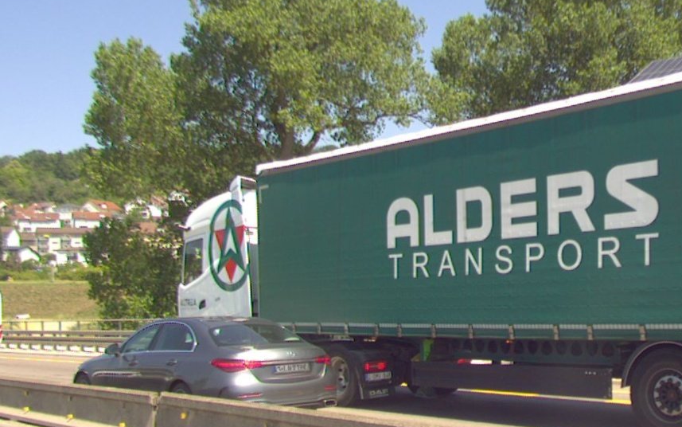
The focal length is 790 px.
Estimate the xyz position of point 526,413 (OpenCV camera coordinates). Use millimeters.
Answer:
(2607, 2760, 10895)

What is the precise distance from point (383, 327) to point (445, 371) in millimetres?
1503

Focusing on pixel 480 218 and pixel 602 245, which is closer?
pixel 602 245

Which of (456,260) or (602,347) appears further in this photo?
(456,260)

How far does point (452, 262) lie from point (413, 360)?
249 cm

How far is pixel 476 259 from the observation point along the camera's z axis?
1028 centimetres

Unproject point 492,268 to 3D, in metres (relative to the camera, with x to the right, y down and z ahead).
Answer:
(1.94, 0.66, 10.08)

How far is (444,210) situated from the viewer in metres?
10.8

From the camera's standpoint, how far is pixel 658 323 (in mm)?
7803

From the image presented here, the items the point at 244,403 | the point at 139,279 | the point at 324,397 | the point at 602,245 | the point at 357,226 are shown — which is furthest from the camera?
the point at 139,279

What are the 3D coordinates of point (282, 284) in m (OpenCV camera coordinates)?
(-0.96, 1.17, 13.80)

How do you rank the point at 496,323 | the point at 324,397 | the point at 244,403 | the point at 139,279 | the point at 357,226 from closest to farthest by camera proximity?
the point at 244,403
the point at 324,397
the point at 496,323
the point at 357,226
the point at 139,279

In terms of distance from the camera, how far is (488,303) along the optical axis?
1008 centimetres

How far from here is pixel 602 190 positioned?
347 inches

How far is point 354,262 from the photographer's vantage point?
1231 cm

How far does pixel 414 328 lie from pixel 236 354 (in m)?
2.87

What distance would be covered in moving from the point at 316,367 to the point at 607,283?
11.6 ft

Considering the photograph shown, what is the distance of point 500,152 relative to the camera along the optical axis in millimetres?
10143

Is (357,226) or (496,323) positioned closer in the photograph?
(496,323)

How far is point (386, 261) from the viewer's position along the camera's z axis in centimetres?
1178

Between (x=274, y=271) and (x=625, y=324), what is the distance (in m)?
6.95

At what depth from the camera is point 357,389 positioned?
973cm

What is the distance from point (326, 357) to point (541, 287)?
8.91 feet
